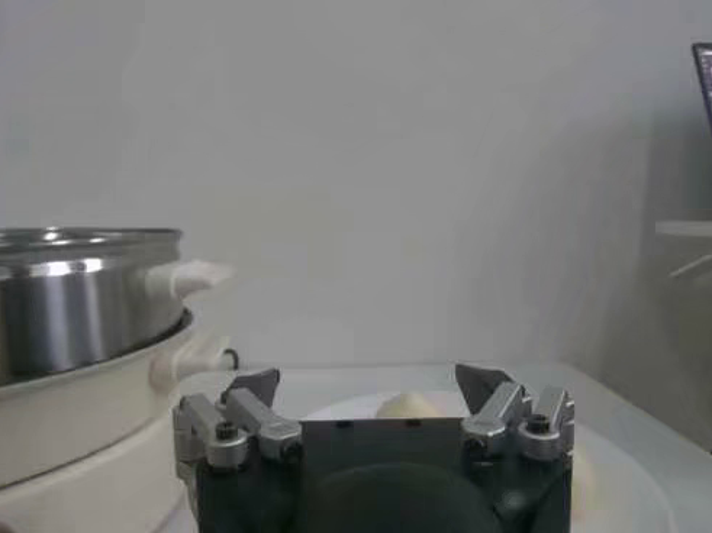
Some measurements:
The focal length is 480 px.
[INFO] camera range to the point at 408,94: 0.72 m
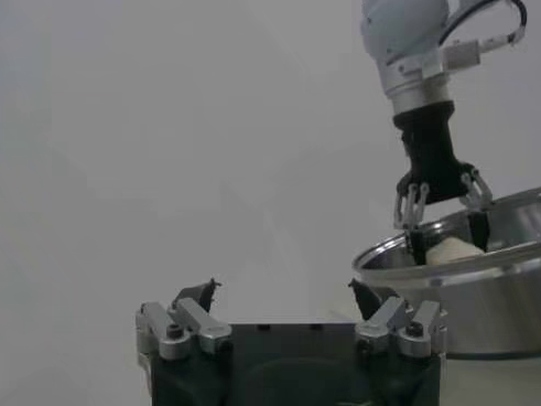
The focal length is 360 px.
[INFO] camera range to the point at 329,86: 0.69 m
